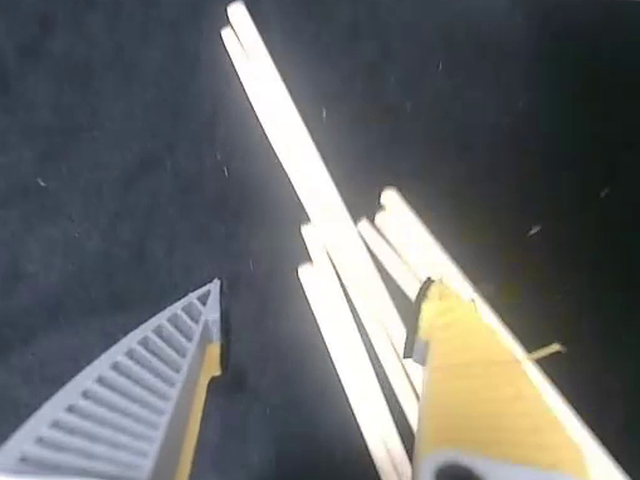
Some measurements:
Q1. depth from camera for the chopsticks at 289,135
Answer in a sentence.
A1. In this image, the depth of the chopsticks at 289,135 is roughly 17.7 cm.

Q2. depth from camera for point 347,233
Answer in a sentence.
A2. In this image, the depth of point 347,233 is roughly 18.5 cm.

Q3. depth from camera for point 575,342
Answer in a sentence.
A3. In this image, the depth of point 575,342 is roughly 20.0 cm.

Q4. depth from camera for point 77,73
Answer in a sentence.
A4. In this image, the depth of point 77,73 is roughly 17.0 cm.

